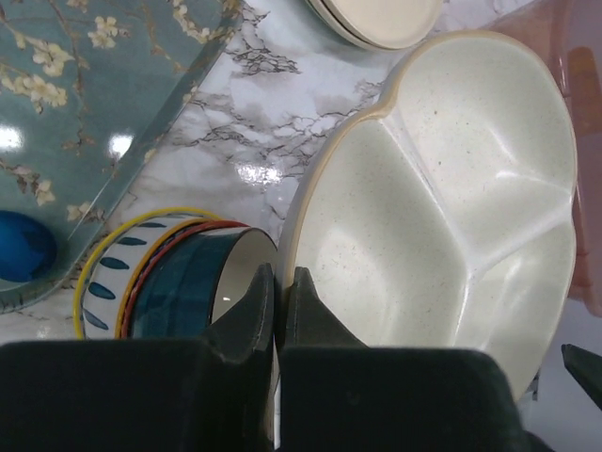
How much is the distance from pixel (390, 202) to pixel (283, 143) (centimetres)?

20.9 centimetres

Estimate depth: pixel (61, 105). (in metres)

0.240 metres

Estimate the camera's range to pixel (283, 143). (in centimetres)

34.9 centimetres

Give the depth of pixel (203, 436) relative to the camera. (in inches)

1.7 inches

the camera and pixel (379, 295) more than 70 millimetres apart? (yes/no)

yes

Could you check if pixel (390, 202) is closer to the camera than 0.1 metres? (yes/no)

no

